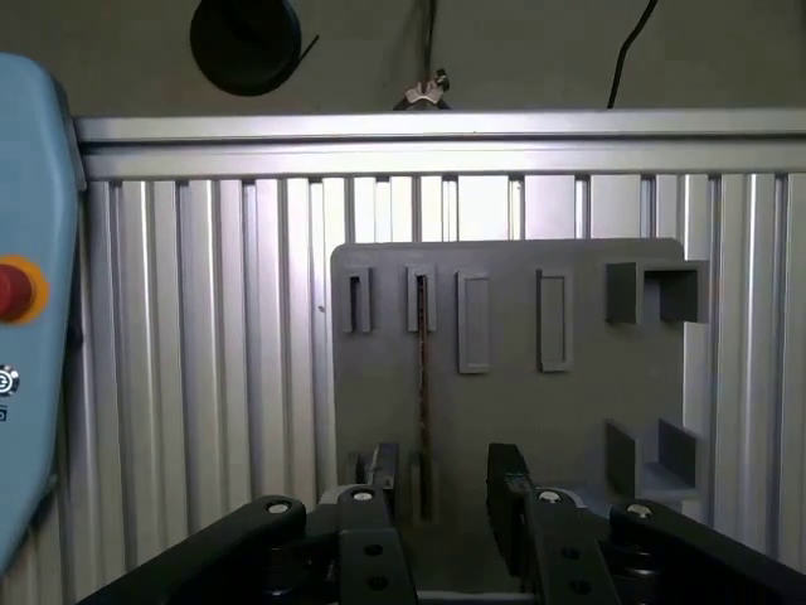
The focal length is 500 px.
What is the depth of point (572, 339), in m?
0.290
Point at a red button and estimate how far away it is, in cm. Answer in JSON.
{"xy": [15, 284], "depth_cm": 25.0}
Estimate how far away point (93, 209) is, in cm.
29.3
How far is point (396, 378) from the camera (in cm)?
29.2
